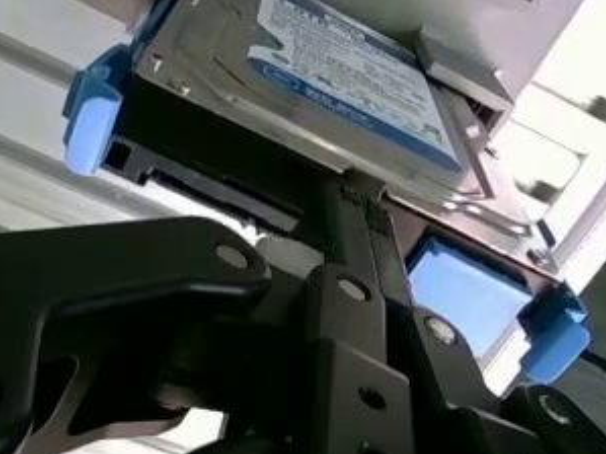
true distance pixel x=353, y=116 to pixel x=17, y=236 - 11.4 cm
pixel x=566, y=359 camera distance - 17.0 cm
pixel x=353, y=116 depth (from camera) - 19.6 cm
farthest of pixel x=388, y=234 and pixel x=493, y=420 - pixel x=388, y=234
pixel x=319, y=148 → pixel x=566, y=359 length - 7.0 cm
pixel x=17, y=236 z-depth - 9.4 cm
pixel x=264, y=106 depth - 17.3 cm
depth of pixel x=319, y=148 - 18.0 cm
